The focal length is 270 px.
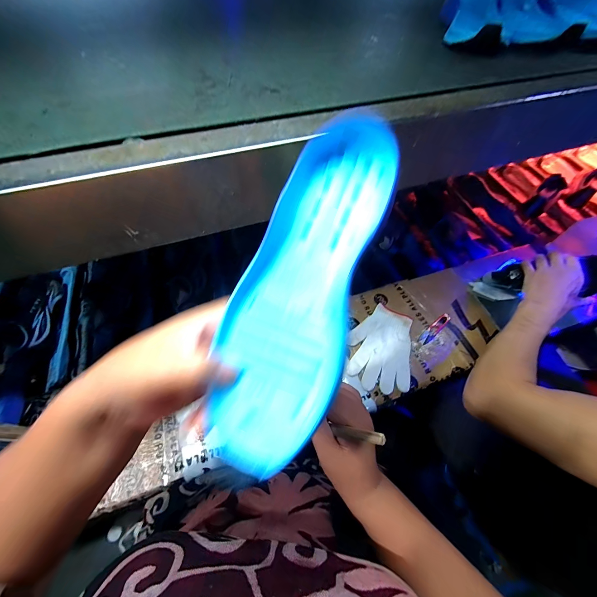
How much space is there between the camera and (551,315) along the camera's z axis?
0.50 metres

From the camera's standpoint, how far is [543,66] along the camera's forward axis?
1.275ft

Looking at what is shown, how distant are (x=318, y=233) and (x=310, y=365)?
0.09m

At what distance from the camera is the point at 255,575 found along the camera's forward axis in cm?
20.7

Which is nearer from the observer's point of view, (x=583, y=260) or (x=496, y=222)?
(x=583, y=260)

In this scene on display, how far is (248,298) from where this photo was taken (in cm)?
19.5

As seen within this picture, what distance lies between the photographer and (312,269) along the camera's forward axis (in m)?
0.19

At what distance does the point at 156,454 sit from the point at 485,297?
0.83 m

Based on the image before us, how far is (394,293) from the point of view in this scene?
2.212 feet

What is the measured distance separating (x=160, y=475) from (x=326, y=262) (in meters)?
0.51

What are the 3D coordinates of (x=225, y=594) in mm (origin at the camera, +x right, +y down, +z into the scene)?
(-51, 208, 190)

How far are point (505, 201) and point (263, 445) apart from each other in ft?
4.06

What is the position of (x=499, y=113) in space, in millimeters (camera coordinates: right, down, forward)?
(243, -223, 326)

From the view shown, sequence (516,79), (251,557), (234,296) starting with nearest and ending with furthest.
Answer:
1. (234,296)
2. (251,557)
3. (516,79)

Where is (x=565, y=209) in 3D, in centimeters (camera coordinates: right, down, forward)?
(101.2, -33.7, 102.2)

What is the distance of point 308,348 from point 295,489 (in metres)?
0.26

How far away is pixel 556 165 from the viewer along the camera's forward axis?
1076 millimetres

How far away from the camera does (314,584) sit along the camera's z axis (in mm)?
207

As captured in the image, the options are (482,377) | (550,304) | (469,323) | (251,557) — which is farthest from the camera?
(469,323)

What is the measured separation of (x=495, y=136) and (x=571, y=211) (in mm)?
1010

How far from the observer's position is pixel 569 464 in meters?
0.35

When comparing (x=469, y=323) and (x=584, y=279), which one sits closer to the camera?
(x=584, y=279)

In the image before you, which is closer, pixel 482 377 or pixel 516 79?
pixel 516 79
